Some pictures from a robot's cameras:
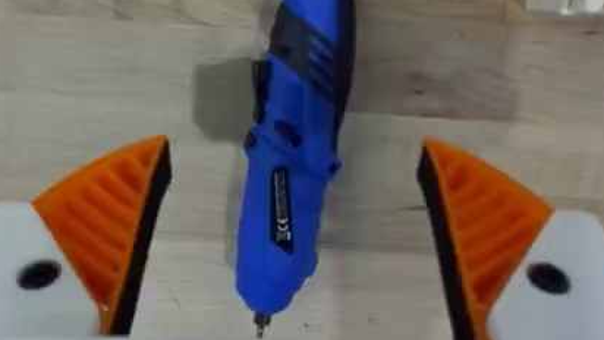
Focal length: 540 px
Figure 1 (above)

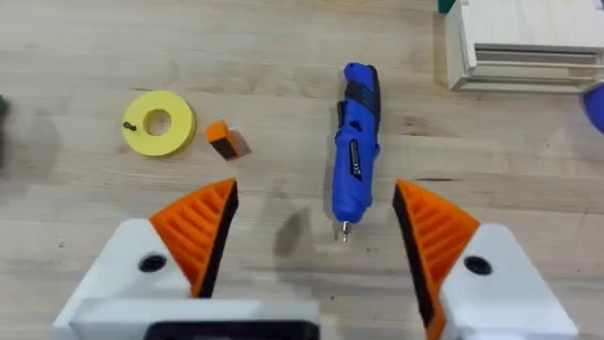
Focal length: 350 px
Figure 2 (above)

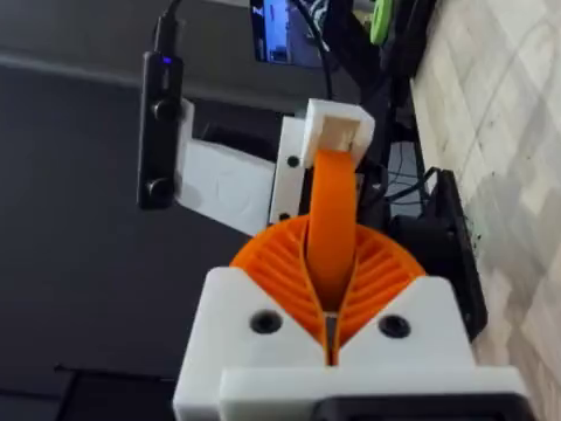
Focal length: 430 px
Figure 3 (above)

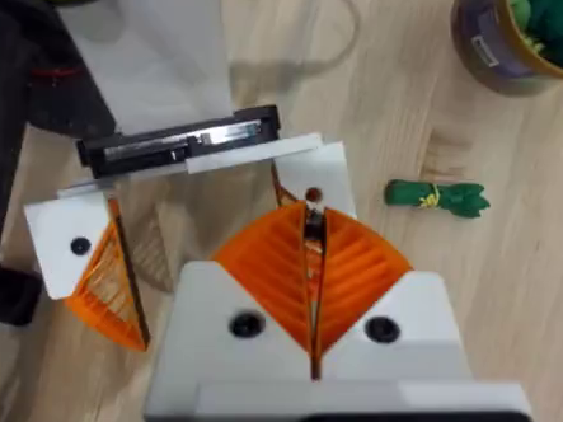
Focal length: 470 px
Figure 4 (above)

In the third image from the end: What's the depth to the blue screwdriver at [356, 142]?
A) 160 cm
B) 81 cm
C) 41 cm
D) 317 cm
C) 41 cm
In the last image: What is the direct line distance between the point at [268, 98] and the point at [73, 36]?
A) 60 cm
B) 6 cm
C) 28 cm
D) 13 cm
C) 28 cm
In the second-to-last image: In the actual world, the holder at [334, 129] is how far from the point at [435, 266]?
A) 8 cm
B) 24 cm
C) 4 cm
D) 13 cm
B) 24 cm
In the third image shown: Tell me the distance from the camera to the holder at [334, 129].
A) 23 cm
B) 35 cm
A) 23 cm
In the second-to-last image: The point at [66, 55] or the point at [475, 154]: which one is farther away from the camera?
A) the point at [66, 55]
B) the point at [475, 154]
A) the point at [66, 55]
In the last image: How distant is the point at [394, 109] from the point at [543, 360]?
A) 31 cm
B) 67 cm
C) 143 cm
A) 31 cm
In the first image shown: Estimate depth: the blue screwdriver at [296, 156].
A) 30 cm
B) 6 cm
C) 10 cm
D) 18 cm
A) 30 cm
